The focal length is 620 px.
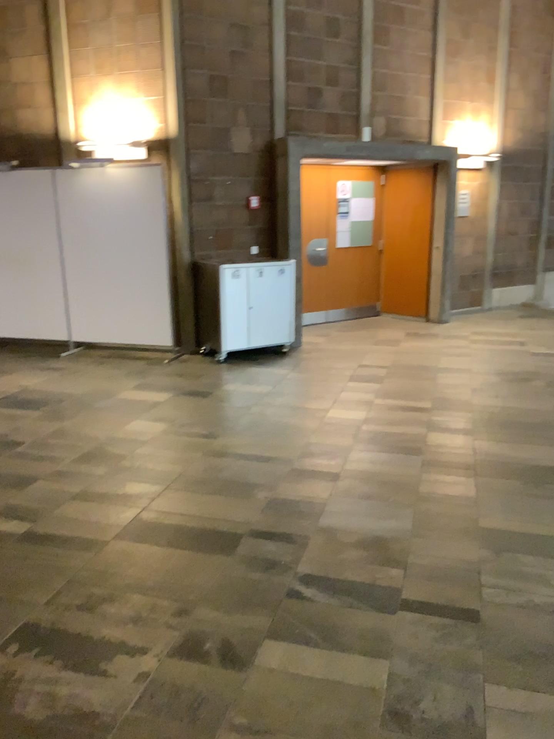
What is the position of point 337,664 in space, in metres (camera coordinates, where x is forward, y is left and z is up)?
(2.10, -0.20, -1.01)

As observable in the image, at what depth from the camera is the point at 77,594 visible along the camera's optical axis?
251 centimetres

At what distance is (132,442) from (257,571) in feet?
5.92

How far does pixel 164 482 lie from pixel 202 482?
22 centimetres

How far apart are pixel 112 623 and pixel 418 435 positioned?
2.52 metres

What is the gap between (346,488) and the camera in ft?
11.3

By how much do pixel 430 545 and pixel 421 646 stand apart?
2.30ft

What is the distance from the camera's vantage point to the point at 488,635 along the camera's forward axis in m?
2.23

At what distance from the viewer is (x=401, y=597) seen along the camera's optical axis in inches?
96.7

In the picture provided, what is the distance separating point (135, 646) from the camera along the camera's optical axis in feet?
7.23

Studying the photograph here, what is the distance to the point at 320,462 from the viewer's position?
3.81 m

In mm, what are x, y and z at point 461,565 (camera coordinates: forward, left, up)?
(2670, -794, -859)

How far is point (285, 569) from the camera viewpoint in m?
2.67

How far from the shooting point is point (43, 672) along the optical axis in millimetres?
2088

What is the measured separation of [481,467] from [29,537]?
2532mm

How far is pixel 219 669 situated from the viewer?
209 centimetres

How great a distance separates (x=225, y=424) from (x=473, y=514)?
1965 mm

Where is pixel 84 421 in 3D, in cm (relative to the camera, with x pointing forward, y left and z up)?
(459, 145, -40)
